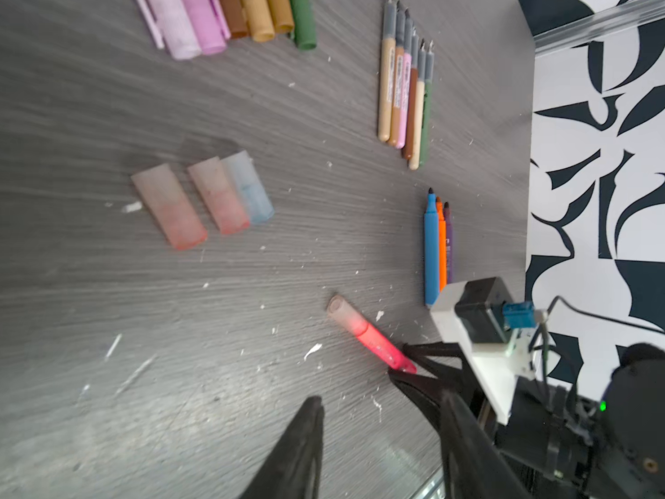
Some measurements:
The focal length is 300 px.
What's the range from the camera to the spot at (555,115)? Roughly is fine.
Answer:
The camera is 63 centimeters from the spot at (555,115).
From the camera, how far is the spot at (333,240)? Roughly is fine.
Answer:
That's 23 centimeters.
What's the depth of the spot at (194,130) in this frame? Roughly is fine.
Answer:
17 centimeters from the camera.
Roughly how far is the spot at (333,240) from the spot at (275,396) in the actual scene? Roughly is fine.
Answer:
~11 centimeters
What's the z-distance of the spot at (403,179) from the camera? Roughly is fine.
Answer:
It's roughly 29 centimeters from the lens.
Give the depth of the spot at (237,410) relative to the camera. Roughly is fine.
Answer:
That's 19 centimeters.
